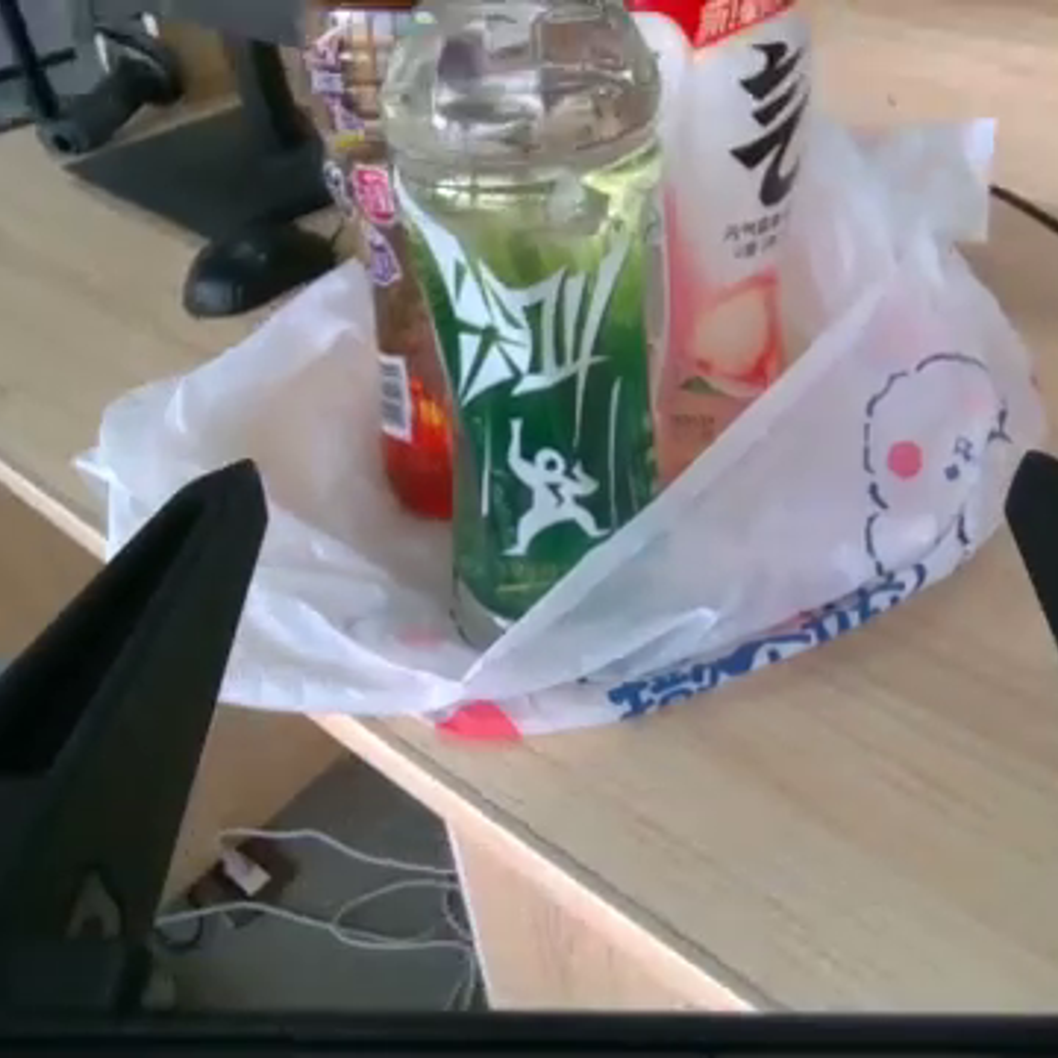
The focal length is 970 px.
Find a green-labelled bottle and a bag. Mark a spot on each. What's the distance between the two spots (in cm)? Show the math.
Green-labelled bottle: at (518, 354), depth ~ 23.7 cm
Bag: at (900, 501), depth ~ 28.8 cm
Gap across the image ~ 11.7 cm
Depth gap = 28.8 - 23.7 = 5.1 cm
Total distance = sqrt(gap across the image**2 + depth gap**2) = sqrt(11.7**2 + 5.1**2) = 12.8 cm
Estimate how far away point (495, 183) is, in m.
0.21
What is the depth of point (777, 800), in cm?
27.0
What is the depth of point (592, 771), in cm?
28.2
